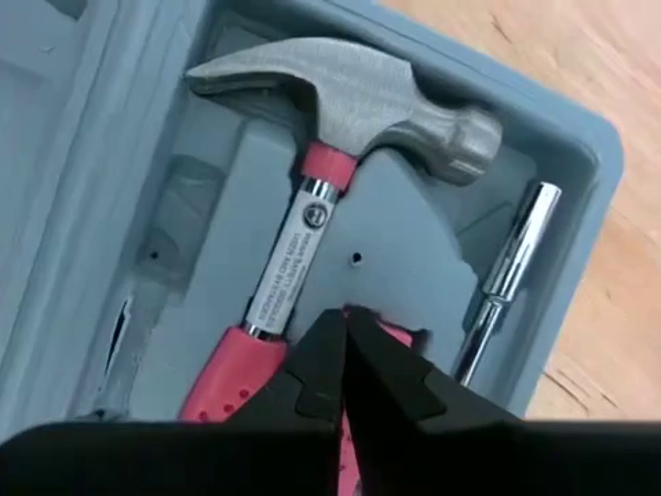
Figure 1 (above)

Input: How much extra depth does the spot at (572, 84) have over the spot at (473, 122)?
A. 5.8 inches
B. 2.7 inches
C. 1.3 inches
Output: C.
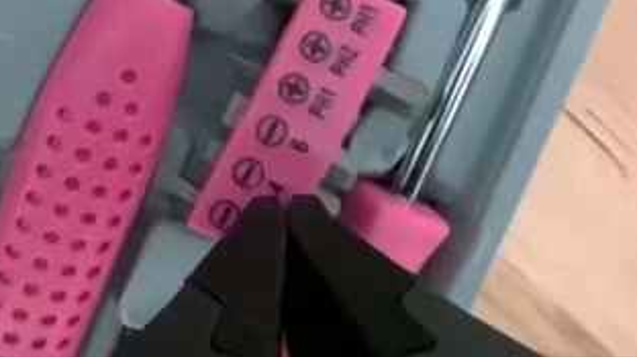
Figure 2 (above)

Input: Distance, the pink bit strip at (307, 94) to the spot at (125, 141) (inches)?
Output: 1.2 inches
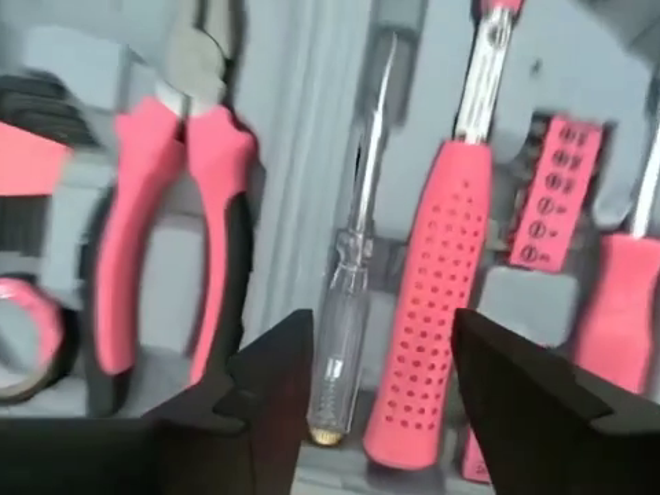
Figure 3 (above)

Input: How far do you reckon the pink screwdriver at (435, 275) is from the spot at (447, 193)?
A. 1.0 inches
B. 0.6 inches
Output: A.
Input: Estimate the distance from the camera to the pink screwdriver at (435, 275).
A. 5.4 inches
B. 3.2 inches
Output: A.
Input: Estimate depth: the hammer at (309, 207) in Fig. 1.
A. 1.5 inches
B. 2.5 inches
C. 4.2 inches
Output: C.
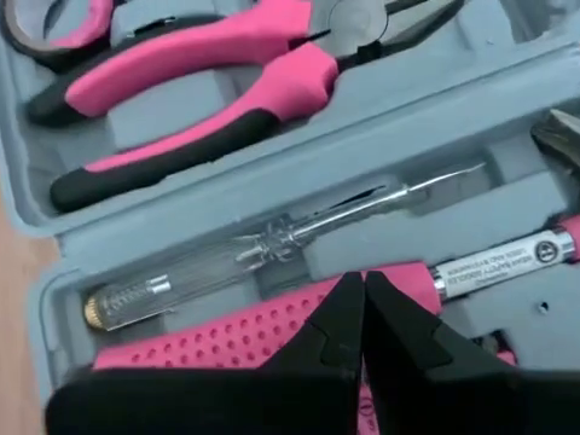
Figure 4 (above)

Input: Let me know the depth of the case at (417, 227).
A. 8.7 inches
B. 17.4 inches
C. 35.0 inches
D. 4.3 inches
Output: D.
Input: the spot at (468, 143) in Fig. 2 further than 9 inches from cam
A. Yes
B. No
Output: B.
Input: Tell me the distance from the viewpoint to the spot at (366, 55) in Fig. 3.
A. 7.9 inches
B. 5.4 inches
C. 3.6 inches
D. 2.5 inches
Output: B.
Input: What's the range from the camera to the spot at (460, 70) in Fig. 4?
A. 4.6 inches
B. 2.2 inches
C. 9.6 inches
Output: A.
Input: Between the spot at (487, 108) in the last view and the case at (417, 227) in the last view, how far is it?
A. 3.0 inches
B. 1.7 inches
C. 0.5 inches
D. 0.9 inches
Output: B.
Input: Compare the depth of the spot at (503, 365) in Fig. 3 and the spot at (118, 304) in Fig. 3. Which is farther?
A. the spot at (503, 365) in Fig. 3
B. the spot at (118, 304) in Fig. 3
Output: B.
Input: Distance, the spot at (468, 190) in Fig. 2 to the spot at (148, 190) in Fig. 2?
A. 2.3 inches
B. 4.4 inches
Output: A.
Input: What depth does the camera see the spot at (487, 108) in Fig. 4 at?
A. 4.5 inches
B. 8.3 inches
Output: A.
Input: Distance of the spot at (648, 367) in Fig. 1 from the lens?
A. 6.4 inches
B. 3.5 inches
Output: A.
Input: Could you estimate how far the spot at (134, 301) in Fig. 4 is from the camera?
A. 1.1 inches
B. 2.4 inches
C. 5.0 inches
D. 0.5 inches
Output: C.
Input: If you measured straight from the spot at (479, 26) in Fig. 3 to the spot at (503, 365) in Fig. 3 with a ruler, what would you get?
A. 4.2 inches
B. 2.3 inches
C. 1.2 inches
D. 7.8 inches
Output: A.
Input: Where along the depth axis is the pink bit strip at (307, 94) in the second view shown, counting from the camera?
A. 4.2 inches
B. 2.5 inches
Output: A.
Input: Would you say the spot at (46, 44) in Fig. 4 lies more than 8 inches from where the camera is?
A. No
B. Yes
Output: A.
